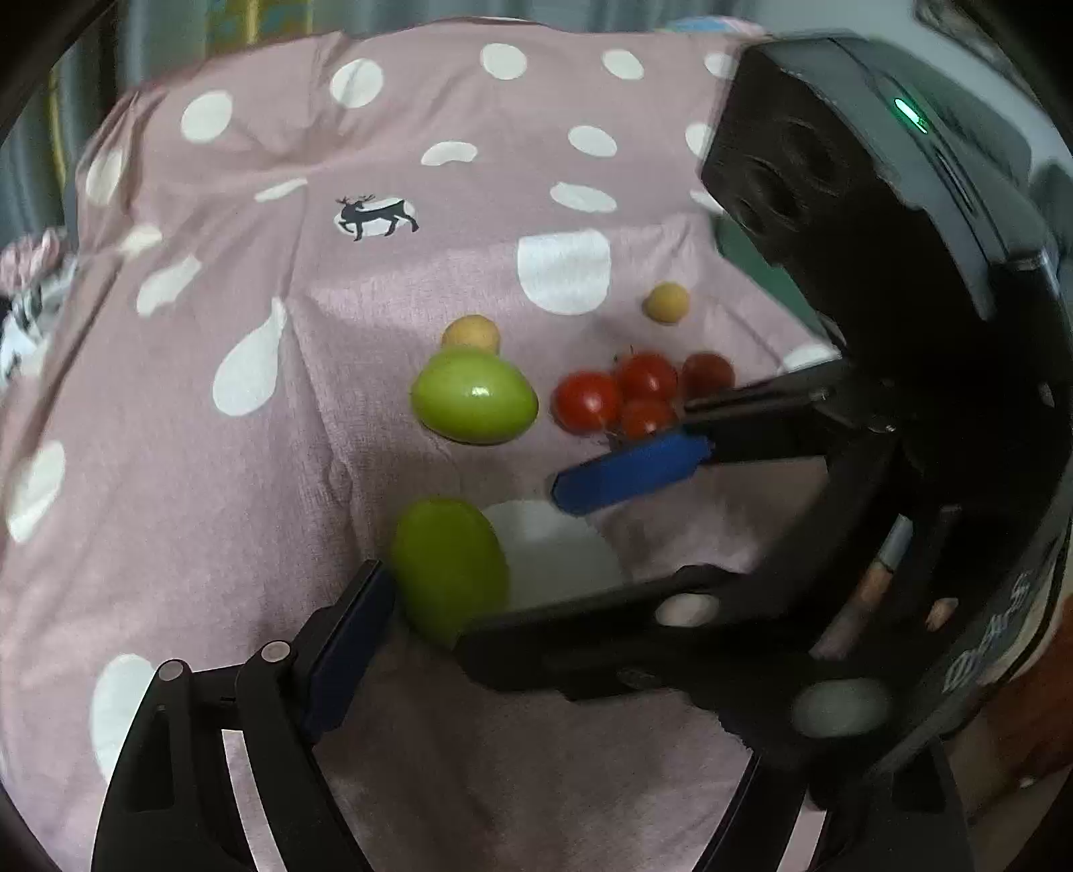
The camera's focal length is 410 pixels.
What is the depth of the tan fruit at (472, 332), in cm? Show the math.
True span ≈ 2.7 cm
Endpoints: (444, 330), (500, 335)
Span in the image = √((500 - 444)² + (335 - 330)²) = 56 px
Distance = focal length · true span / span in the image = 410 · 2.7 / 56 = 19.8 cm
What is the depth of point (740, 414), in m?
0.114
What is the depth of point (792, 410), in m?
0.102
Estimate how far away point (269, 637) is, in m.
0.110
